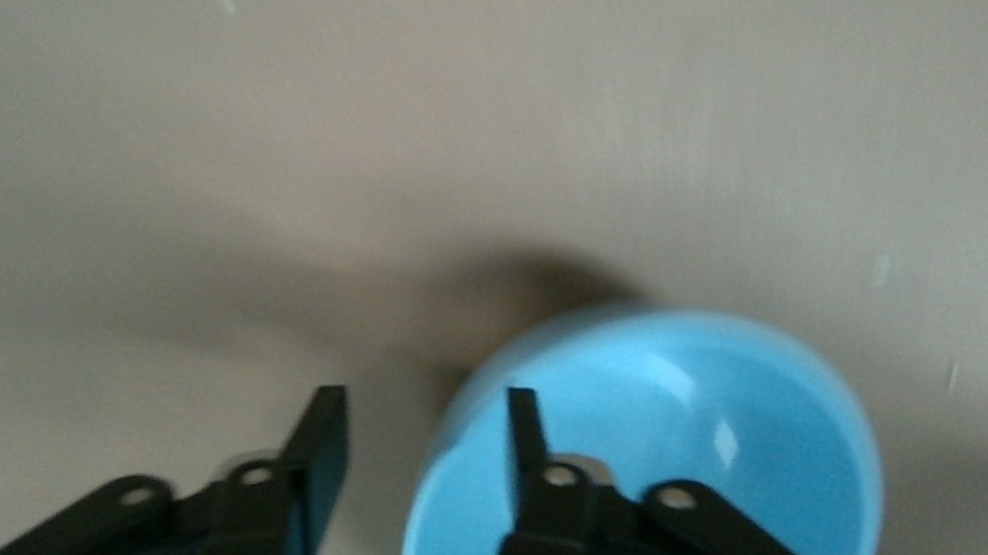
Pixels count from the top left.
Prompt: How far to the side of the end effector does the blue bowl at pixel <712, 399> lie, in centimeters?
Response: 9cm right to line up with the blue bowl at pixel <712, 399>.

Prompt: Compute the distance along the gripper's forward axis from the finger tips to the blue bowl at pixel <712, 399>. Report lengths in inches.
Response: It's 2in.

